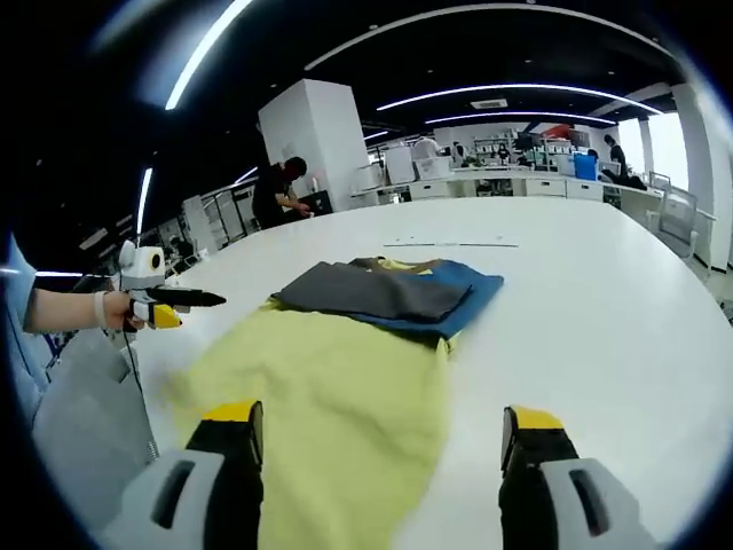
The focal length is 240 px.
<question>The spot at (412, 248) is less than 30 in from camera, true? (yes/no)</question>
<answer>yes</answer>
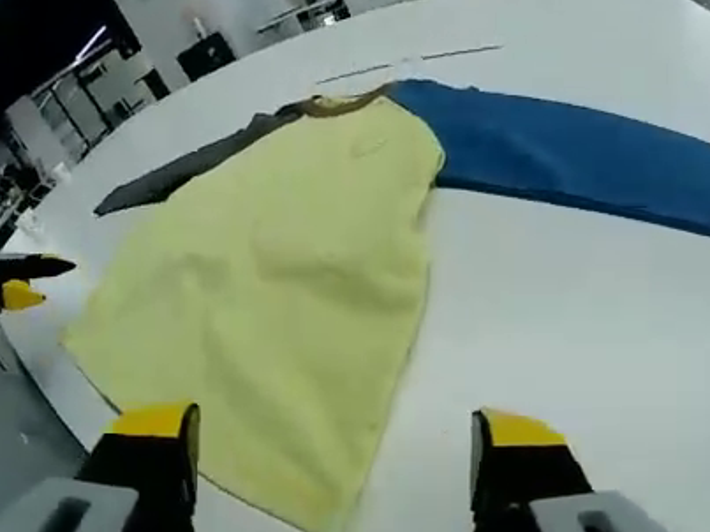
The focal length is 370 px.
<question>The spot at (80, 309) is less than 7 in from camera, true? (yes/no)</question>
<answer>no</answer>
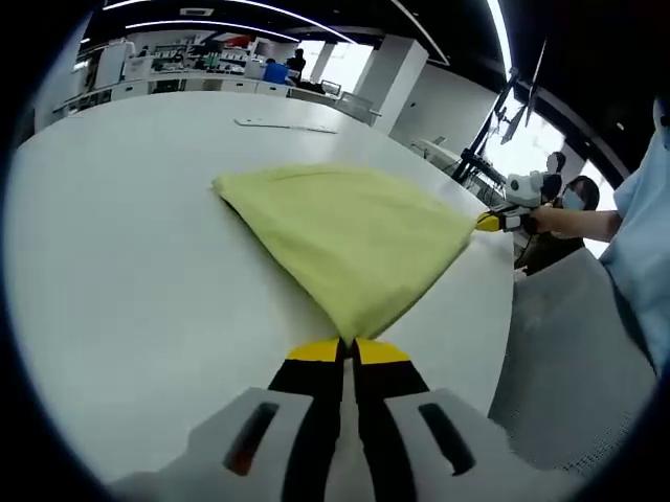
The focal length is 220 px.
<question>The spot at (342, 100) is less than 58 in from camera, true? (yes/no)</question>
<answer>no</answer>
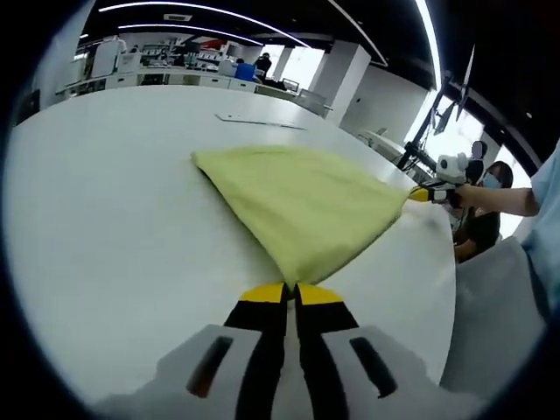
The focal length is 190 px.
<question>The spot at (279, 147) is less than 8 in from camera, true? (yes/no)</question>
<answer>no</answer>
